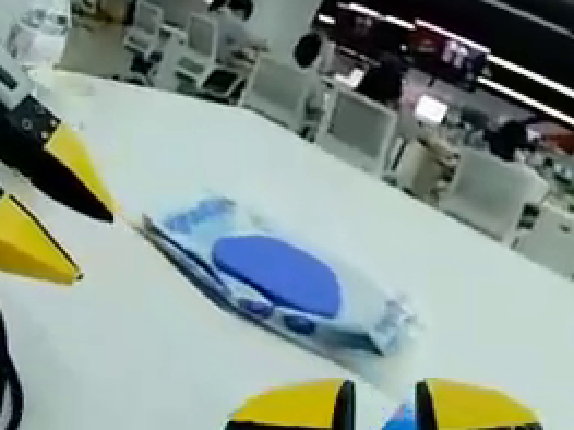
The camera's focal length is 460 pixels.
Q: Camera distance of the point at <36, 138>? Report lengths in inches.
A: 7.4 in
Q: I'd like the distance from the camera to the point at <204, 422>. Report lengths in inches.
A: 8.4 in
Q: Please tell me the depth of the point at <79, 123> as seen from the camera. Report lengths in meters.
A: 0.358 m
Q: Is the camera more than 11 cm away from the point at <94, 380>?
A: yes
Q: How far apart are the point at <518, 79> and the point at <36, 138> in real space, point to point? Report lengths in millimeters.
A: 4991 mm
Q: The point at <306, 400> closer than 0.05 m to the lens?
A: no
